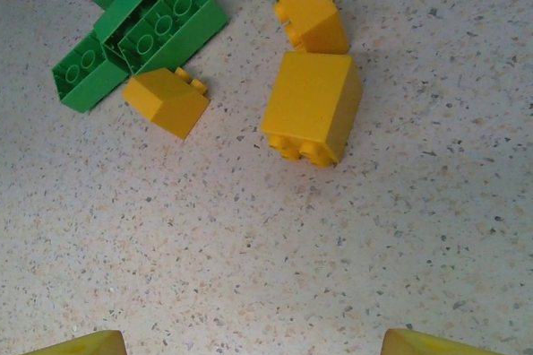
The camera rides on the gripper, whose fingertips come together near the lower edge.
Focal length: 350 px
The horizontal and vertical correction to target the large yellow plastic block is 25 millimetres to the right and 49 millimetres up.
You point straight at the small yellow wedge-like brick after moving 45 millimetres to the left and 46 millimetres up.
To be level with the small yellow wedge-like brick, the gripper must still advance 129 millimetres.
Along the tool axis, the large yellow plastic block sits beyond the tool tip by 86 millimetres.
